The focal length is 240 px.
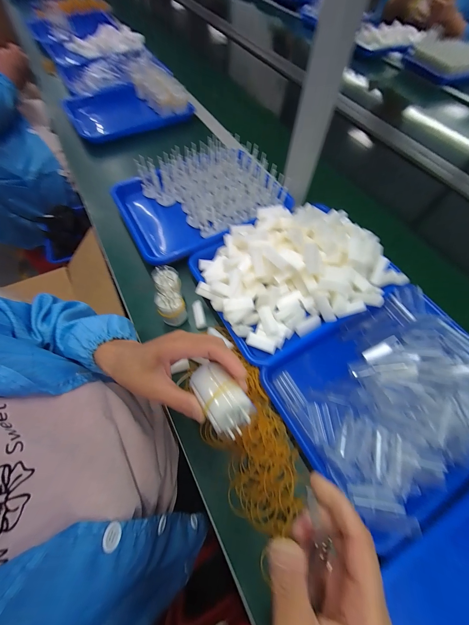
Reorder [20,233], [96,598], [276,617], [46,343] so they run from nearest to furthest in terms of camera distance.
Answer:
[276,617], [96,598], [46,343], [20,233]

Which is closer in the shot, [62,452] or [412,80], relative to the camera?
[62,452]

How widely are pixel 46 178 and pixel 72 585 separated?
1168mm

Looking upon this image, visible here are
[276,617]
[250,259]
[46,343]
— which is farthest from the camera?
[250,259]

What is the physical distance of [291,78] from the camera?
0.952 metres

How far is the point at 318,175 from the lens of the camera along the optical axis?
110.5 cm

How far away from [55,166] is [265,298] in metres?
1.021

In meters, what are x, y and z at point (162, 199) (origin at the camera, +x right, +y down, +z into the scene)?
(-0.155, -0.243, 0.510)

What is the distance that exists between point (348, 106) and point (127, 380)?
1026mm

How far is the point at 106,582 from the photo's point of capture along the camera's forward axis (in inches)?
8.07

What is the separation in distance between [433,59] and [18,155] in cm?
158.3

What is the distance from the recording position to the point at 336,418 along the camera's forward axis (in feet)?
1.074

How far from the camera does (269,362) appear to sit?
355mm

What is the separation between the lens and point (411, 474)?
28.2 centimetres

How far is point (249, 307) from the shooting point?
36.0 cm

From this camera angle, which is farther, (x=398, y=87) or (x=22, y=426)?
(x=398, y=87)

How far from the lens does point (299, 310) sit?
39.8 cm

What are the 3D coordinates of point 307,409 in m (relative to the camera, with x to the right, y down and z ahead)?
(0.103, 0.138, 0.336)

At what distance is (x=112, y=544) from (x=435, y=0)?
2.003 m

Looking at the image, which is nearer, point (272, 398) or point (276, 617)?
point (276, 617)

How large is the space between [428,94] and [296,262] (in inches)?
49.69

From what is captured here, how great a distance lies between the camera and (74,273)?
720mm

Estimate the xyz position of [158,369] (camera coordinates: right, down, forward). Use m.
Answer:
(-0.074, 0.055, 0.228)
